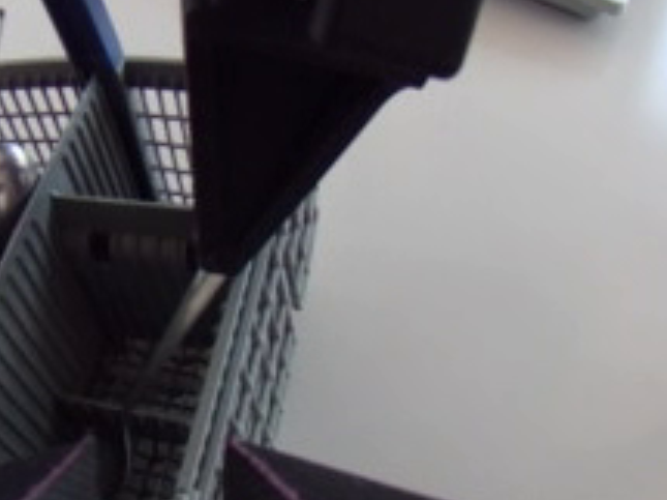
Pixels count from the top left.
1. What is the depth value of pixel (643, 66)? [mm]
About 434 mm
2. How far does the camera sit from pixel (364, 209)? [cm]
About 36.1 cm
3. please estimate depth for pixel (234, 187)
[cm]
About 15.7 cm
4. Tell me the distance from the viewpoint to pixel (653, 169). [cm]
About 38.0 cm
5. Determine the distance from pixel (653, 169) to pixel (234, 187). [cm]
About 30.9 cm
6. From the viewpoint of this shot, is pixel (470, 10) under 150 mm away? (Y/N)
Y
